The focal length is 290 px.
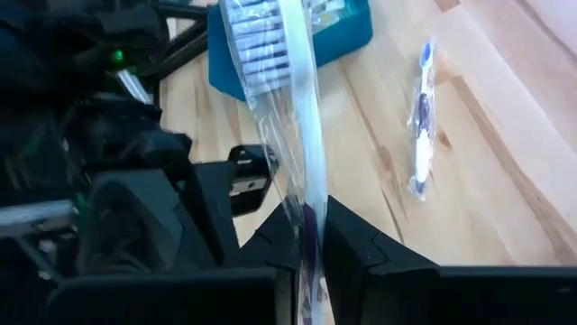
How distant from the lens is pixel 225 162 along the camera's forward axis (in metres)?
0.164

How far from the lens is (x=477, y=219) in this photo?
287 mm

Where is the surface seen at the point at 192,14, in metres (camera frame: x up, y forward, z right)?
(0.260, 0.524, -0.169)

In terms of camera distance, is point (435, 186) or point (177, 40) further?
point (177, 40)

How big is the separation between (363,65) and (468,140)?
0.556 ft

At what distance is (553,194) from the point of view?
26.6 cm

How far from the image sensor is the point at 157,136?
0.158 metres

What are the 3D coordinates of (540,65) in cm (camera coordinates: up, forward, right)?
(9.9, 30.4, 26.5)

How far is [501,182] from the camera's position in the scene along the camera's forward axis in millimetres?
288

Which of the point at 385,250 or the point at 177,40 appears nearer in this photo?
the point at 385,250

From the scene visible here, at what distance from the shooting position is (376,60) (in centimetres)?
40.1

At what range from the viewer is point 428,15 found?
1.262 ft

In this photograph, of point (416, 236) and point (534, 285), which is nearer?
point (534, 285)

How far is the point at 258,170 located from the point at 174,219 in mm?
84

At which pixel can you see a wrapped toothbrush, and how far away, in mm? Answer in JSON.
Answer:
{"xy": [287, 108], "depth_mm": 97}

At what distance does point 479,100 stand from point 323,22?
22.6 cm

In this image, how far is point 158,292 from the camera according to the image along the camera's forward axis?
3.6 centimetres

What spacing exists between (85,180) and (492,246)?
0.326m
